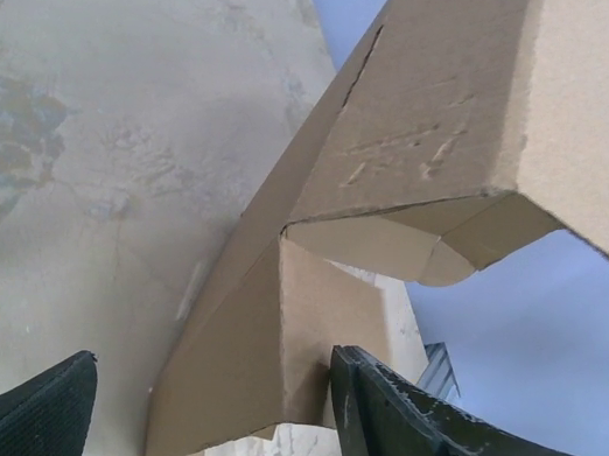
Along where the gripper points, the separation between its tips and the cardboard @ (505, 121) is 3 cm.
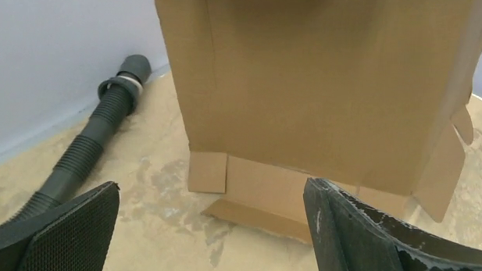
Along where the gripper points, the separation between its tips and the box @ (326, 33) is 19 cm.
